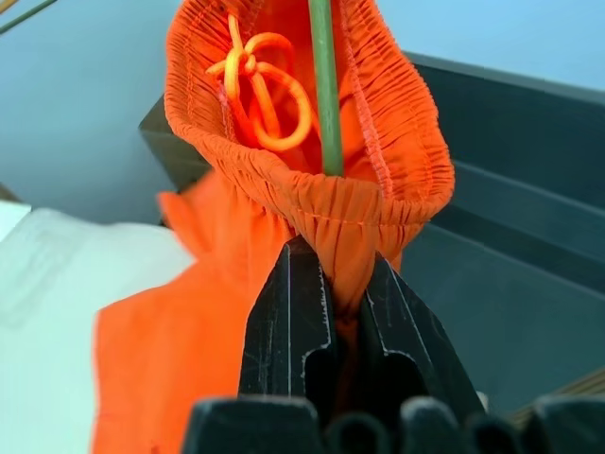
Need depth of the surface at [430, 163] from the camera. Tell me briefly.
The surface at [430, 163] sits 11.5 centimetres from the camera.
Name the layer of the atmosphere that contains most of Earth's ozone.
The stratosphere
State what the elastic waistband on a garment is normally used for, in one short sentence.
It keeps the garment snugly in place around the waist.
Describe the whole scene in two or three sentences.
A black two-fingered gripper is pinching a piece of bright orange fabric with a gathered, elastic-looking edge and a knotted cord. A thin green rod runs down in front of the opening in the fabric. Behind it are a pale blue surface, a white area on the left and dark grey-blue surfaces on the right.
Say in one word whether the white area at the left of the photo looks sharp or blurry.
Blurry
